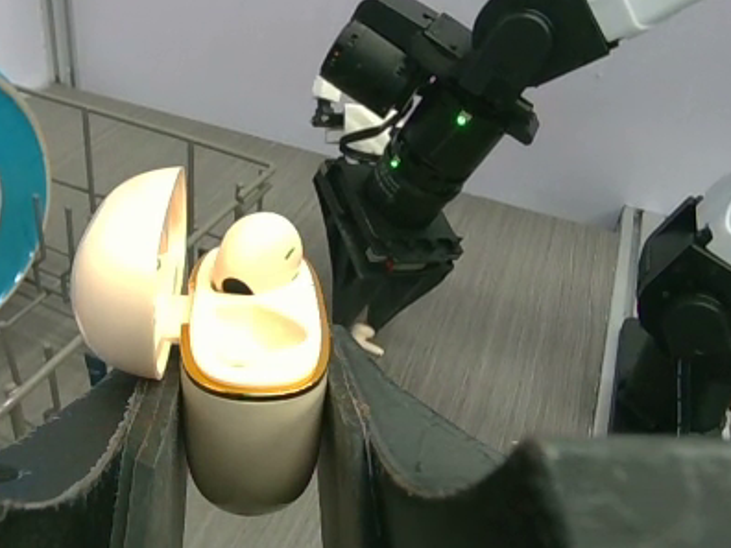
What's the straight-line gap from fingertip to the white earbud seen at 261,253 (cm)? Answer in a sentence. Answer: The gap between the jaw tips and the white earbud seen at 261,253 is about 3.1 cm.
How much do the fingers need to go left or right to get in line with the lid seen at 130,255 (cm)? Answer in a sentence. Answer: The TCP must translate sideways to align with the lid seen at 130,255, by 1.6 cm to the left.
Estimate how far from the lens the lid seen at 130,255 is. Use cm. Answer in a sentence. Answer: The lid seen at 130,255 has a depth from the camera of 9.8 cm.
How far are you from the charging case seen at 257,351? Measure from the fingertips. Use cm. Answer in a sentence. Answer: From the end effector fingertips to the charging case seen at 257,351 it is 4.3 cm.
